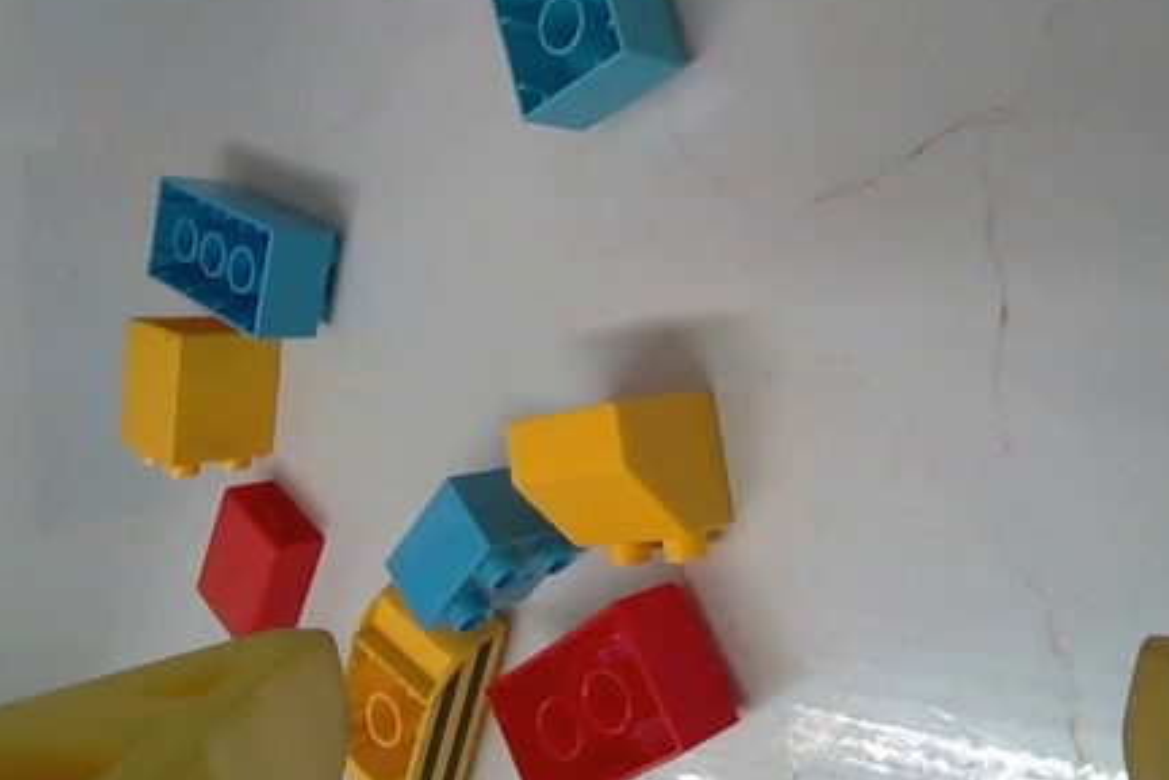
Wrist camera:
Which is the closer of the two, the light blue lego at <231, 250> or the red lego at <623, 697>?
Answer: The red lego.
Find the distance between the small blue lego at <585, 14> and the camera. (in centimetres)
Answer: About 21.9 cm.
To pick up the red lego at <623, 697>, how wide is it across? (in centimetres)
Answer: About 3.1 cm.
